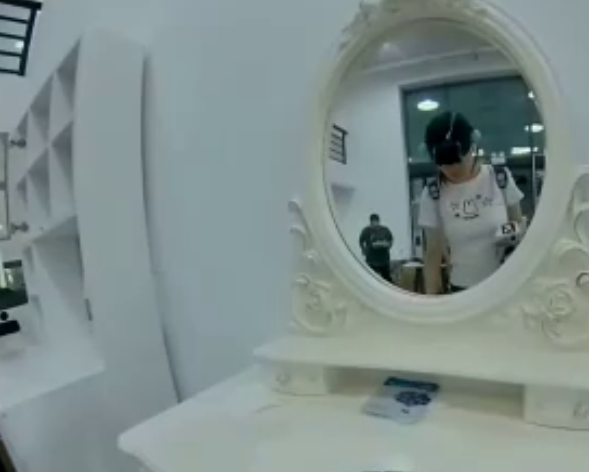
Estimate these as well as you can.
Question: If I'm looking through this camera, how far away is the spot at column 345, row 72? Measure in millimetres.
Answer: About 701 mm.

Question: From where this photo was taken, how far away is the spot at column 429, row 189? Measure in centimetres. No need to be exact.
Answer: 62 cm from the camera.

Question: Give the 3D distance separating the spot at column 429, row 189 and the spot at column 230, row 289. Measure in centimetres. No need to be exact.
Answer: roughly 62 cm

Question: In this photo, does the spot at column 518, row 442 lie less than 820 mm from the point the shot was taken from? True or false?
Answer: True.

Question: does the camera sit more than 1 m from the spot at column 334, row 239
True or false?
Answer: False.

